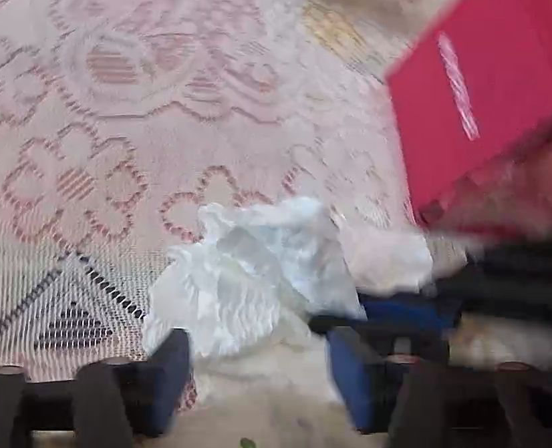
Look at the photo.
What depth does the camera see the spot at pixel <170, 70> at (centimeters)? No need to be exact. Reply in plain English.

The distance from the camera to the spot at pixel <170, 70> is 24 centimeters.

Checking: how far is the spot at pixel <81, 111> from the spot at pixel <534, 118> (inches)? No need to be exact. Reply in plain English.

The spot at pixel <534, 118> lies at a distance from the spot at pixel <81, 111> of about 8 inches.

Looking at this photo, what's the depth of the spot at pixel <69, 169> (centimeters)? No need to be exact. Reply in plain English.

In this image, the depth of the spot at pixel <69, 169> is roughly 20 centimeters.

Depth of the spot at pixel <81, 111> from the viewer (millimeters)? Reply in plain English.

The camera is separated from the spot at pixel <81, 111> by 217 millimeters.

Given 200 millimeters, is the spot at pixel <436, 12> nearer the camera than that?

Nope

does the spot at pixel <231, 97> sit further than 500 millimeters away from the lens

Nope

